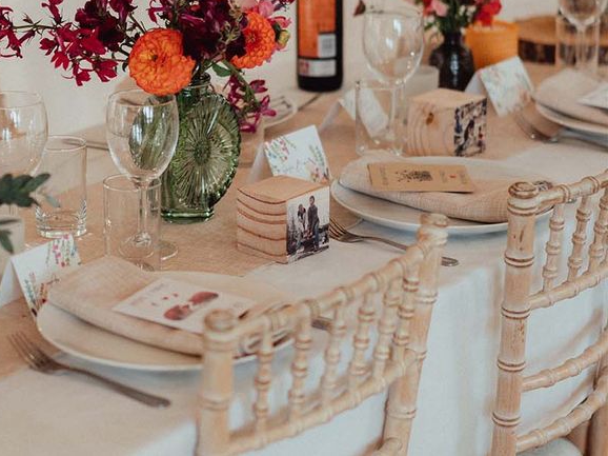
Find the distance between the wine bottle with orange label at pixel (320,8) and the camera. Around 2.92 m
Find out if the point at (202,211) is farther than 1 m from the camera Yes
I'd like the distance from the camera to the white dinner plate at pixel (133,350). Around 2.01 m
Which is closest to the camera between the point at (445,340) and the point at (222,328)? The point at (222,328)
Which one's nearer, the linen napkin at pixel (119,285) or the point at (239,94)? The linen napkin at pixel (119,285)
How far does the wine glass at pixel (142,146) lie from the point of view of this shot? Around 2.25 m
How much is the distance from the linen napkin at pixel (119,285) to the wine glass at pixel (142,146)? Around 0.20 m
